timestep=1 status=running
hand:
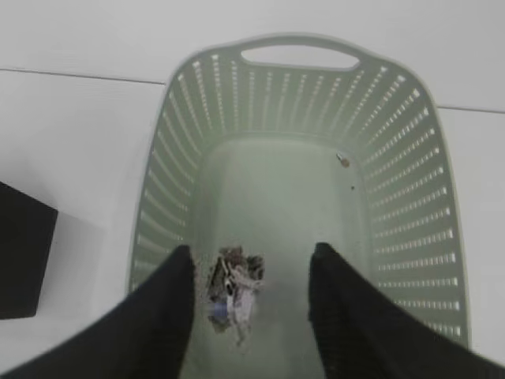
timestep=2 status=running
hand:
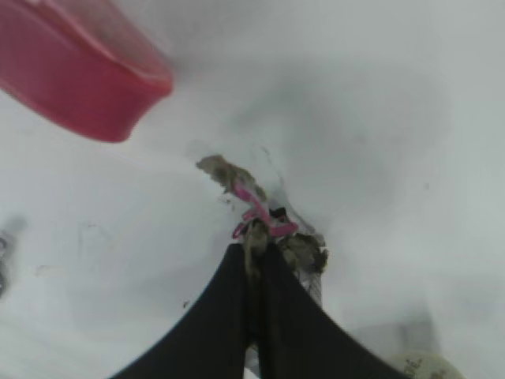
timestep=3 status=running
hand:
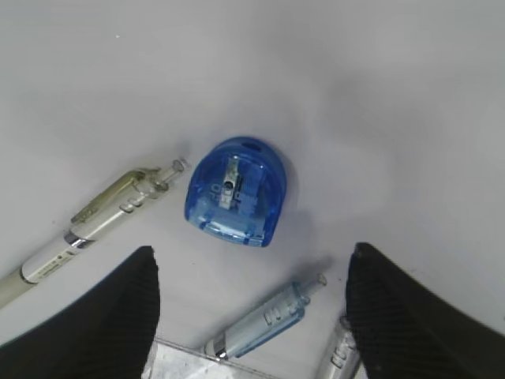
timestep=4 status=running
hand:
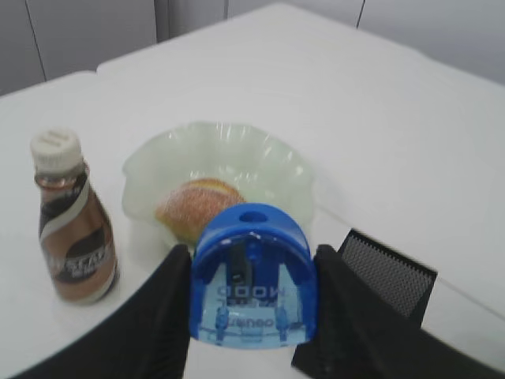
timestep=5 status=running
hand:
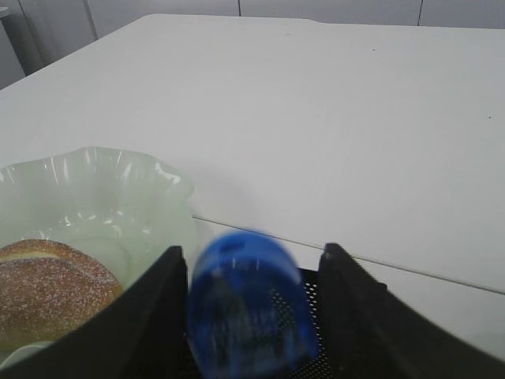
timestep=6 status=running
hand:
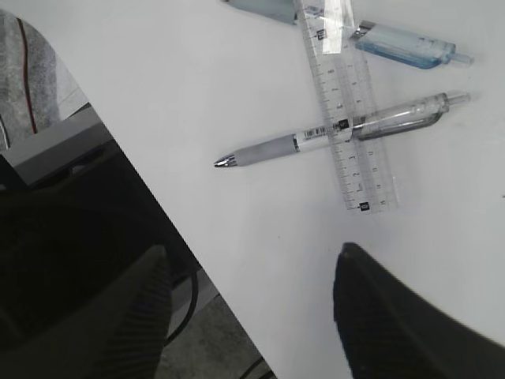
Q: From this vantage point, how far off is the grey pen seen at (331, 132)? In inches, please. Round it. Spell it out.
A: Nine inches.
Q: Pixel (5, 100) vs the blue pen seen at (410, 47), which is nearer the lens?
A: The blue pen seen at (410, 47).
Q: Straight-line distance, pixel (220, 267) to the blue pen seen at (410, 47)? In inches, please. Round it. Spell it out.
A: Seven inches.
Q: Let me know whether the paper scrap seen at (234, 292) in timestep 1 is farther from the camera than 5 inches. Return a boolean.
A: True
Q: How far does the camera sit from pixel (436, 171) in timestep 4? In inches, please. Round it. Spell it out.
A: Twenty-three inches.
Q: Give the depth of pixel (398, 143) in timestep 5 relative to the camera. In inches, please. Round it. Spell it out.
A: Seventeen inches.
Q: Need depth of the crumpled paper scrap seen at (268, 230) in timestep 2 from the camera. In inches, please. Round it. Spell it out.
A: Five inches.
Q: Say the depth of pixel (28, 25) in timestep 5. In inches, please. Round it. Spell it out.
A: Fifty-one inches.
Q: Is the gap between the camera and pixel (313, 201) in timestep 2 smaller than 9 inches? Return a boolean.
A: True
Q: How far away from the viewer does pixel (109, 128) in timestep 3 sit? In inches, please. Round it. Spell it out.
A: Six inches.
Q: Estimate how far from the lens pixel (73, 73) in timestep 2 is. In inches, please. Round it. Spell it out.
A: Three inches.
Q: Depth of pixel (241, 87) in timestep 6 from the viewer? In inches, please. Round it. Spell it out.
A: Nine inches.
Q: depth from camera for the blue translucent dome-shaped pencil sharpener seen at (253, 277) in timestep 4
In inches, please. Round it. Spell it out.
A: Four inches.
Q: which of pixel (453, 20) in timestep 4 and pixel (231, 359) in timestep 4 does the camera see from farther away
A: Pixel (453, 20) in timestep 4.
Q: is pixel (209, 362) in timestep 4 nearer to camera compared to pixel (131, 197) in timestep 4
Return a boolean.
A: True
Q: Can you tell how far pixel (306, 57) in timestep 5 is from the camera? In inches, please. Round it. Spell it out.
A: Twenty-six inches.
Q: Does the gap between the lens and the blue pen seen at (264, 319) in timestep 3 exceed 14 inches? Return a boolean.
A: False
